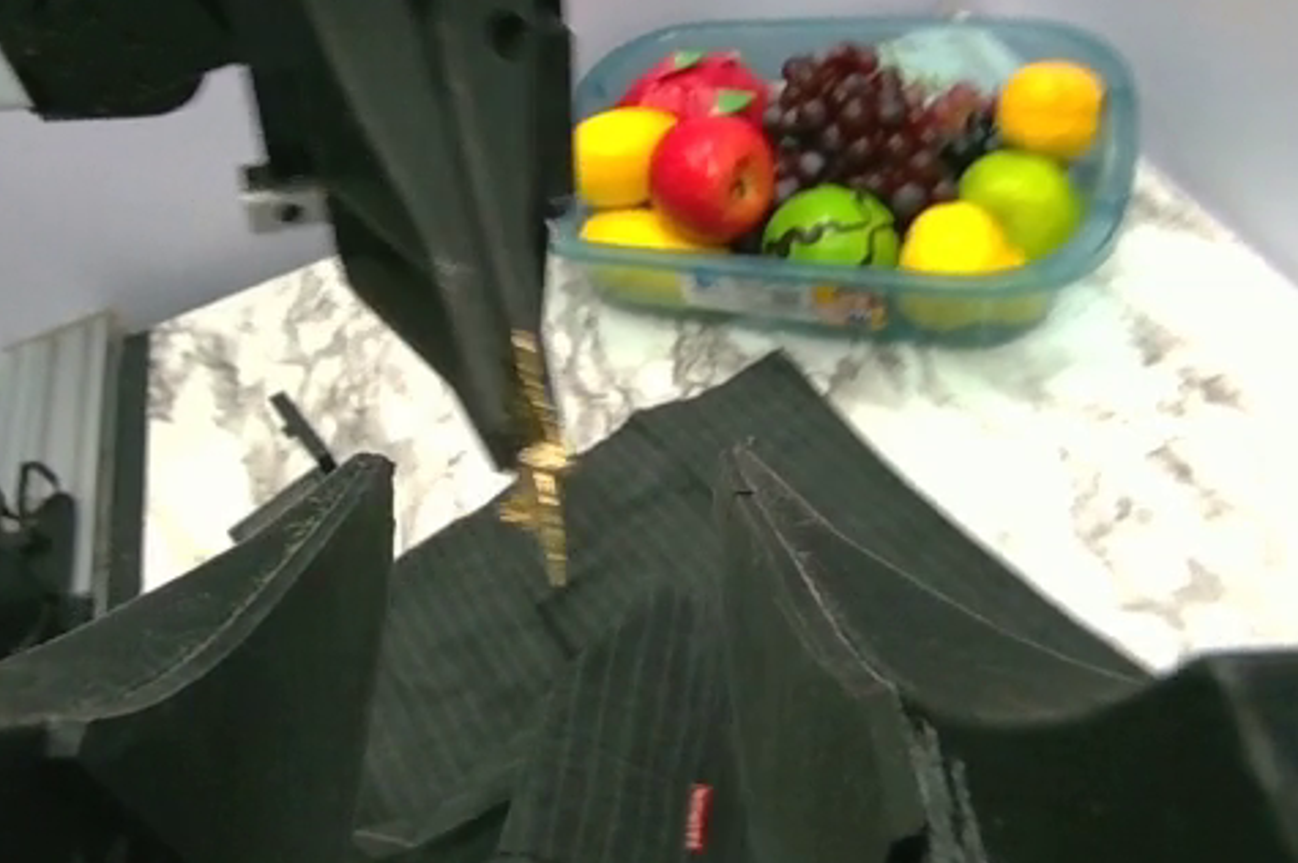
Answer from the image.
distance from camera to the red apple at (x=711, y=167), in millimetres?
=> Approx. 646 millimetres.
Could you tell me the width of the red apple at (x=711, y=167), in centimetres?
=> Approx. 7.5 centimetres.
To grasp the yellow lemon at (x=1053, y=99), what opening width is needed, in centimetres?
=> Approx. 5.8 centimetres.
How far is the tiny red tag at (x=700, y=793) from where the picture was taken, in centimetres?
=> Approx. 43.8 centimetres.
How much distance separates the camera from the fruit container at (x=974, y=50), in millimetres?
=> Approx. 729 millimetres.
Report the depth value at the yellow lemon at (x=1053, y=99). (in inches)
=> Approx. 25.1 inches.
